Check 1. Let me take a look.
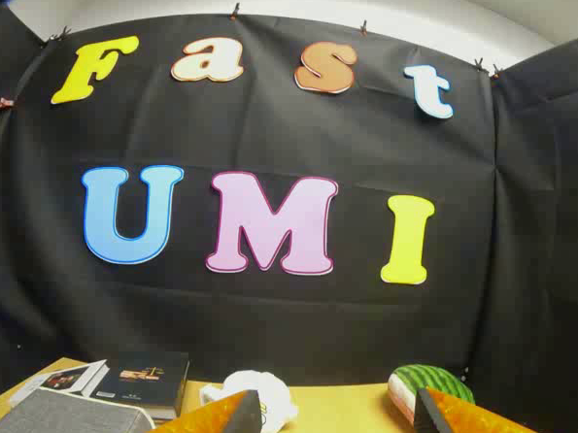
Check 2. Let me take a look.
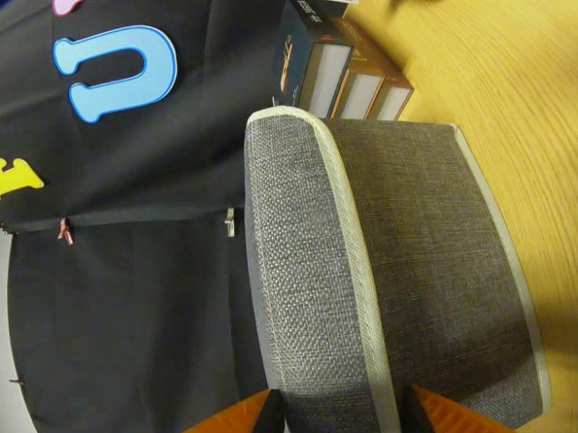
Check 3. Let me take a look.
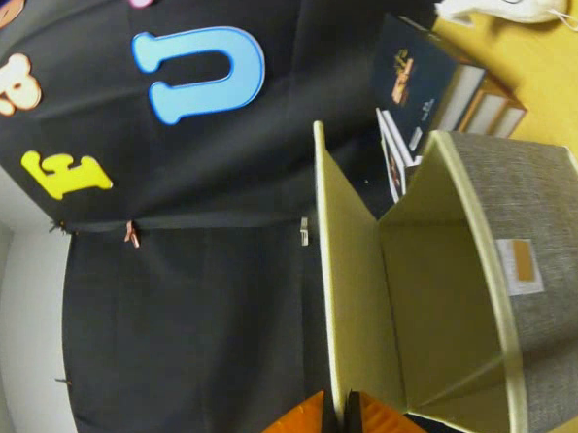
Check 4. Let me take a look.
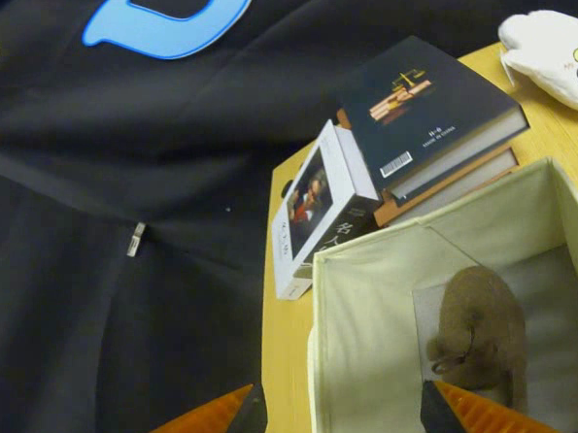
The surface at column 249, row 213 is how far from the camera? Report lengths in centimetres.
In camera coordinates, the surface at column 249, row 213 has a depth of 98.3 cm.
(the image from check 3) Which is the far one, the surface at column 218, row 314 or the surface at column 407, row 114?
Measured from the camera, the farther of the surface at column 218, row 314 and the surface at column 407, row 114 is the surface at column 218, row 314.
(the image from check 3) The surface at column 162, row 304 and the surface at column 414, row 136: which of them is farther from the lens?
Between the surface at column 162, row 304 and the surface at column 414, row 136, the more distant from the lens is the surface at column 162, row 304.
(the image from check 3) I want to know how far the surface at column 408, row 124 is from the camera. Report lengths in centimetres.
From where the picture was taken, the surface at column 408, row 124 is about 40.2 cm away.
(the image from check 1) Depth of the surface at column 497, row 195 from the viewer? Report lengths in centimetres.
The depth at the surface at column 497, row 195 is 101.7 cm.
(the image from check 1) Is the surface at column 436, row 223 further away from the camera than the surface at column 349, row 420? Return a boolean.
true
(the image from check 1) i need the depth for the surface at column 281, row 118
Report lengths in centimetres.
The surface at column 281, row 118 appears at a camera distance of 93.9 cm.
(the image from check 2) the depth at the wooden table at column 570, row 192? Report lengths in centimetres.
The photo places the wooden table at column 570, row 192 at a depth of 13.9 cm.
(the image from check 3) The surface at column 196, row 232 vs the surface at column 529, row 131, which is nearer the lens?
Between the surface at column 196, row 232 and the surface at column 529, row 131, the one closer to the camera is the surface at column 529, row 131.
